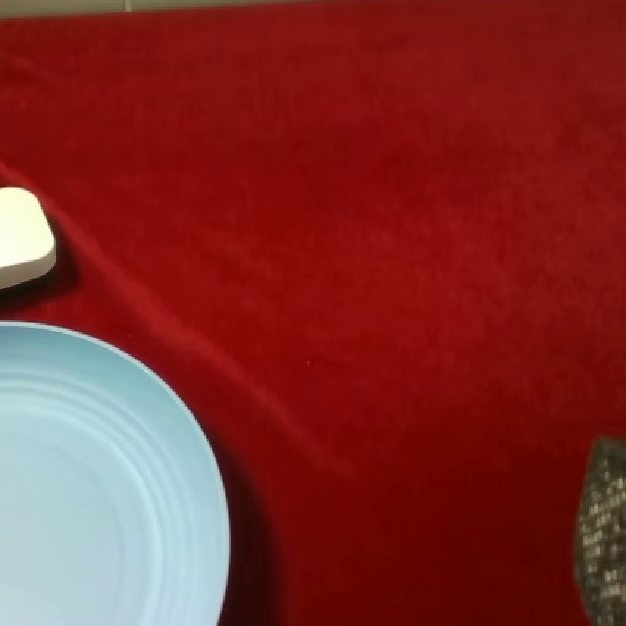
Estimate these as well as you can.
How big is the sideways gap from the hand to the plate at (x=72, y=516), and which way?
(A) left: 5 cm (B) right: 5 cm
A
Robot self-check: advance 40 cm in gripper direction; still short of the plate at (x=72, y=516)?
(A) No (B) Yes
A
